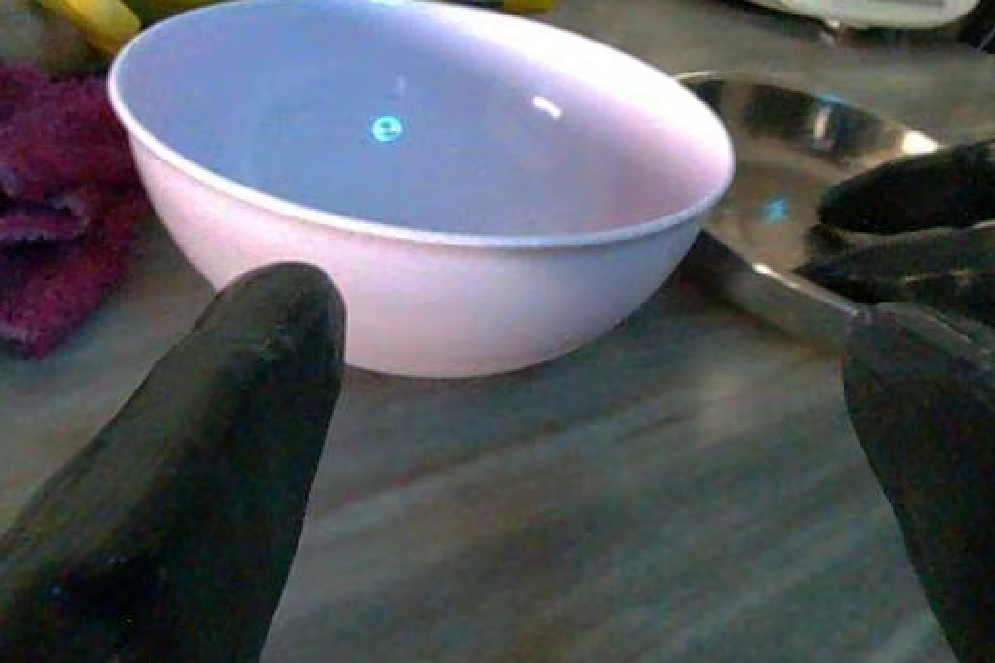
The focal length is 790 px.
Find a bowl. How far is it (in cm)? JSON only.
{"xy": [493, 178], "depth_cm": 24.1}
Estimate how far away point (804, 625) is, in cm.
15.2
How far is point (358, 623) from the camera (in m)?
0.136
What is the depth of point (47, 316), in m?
0.173
